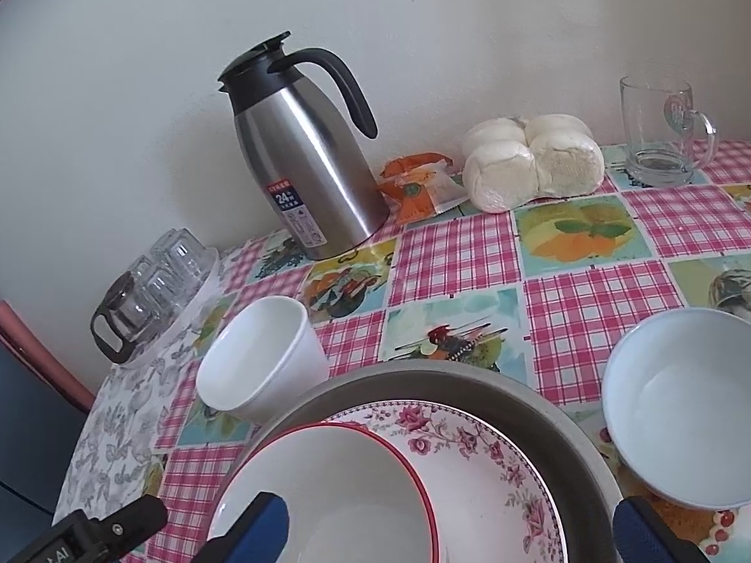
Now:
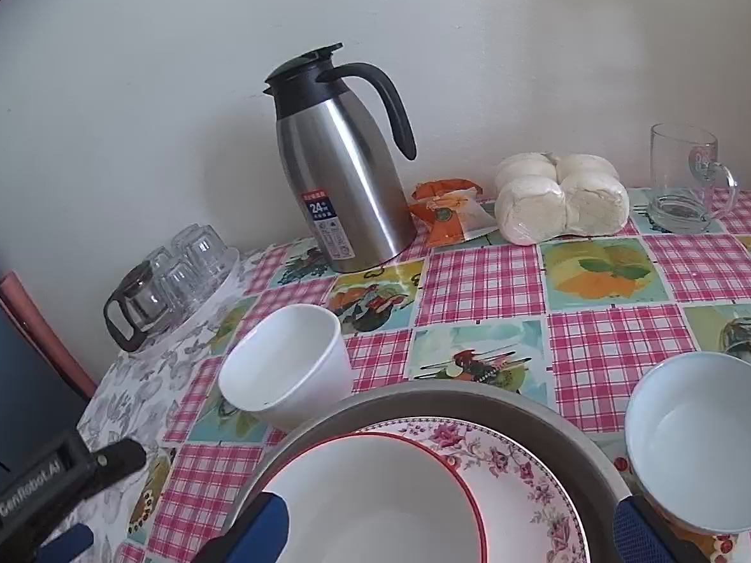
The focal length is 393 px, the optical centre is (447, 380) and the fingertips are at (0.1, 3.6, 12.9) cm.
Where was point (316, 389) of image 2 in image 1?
[287, 381]
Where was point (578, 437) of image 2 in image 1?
[551, 411]
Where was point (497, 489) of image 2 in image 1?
[469, 472]
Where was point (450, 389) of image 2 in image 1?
[416, 369]
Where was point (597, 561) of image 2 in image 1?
[574, 546]
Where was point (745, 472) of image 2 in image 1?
[744, 438]
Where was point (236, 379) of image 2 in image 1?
[214, 379]
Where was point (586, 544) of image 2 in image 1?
[562, 528]
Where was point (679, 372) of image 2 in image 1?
[663, 331]
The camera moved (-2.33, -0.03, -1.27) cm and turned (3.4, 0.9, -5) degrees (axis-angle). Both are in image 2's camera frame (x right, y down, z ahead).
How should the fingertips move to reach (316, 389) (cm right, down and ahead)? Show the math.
In image 1: (287, 381)
Lens distortion: too large to triangulate
Depth ≈ 28.1 cm
Right of the camera ≈ -9.8 cm
Down from the camera ≈ 0.6 cm
Offset = (right, down, depth) - fingertips = (-9.8, 0.6, 28.1) - (0.1, 3.6, 12.9) = (-9.9, -3.0, 15.2) cm
If I closed now, would that point be between the fingertips? no
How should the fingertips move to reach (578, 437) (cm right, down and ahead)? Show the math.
In image 1: (551, 411)
Lens distortion: too large to triangulate
Depth ≈ 19.0 cm
Right of the camera ≈ 6.7 cm
Down from the camera ≈ 2.9 cm
Offset = (right, down, depth) - fingertips = (6.7, 2.9, 19.0) - (0.1, 3.6, 12.9) = (6.6, -0.7, 6.1) cm
If I closed now, would that point be between the fingertips? no
